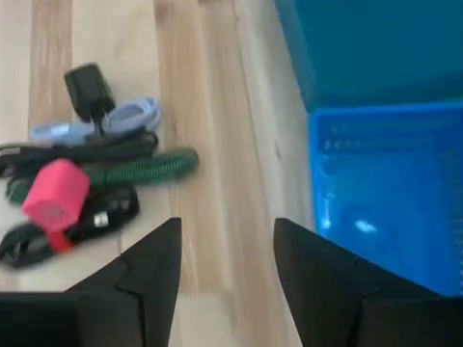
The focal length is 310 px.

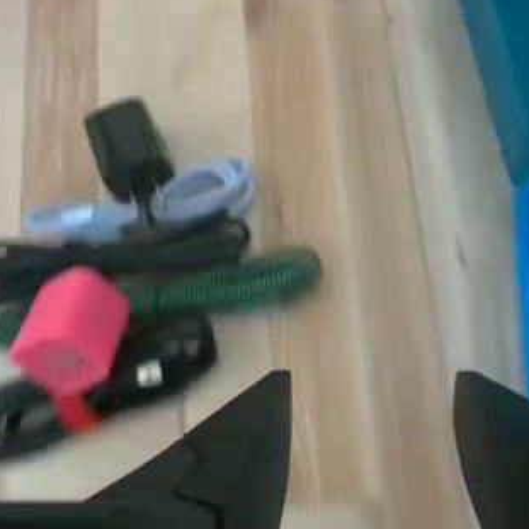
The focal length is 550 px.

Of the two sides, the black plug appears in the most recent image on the left.
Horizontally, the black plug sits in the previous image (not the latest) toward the left.
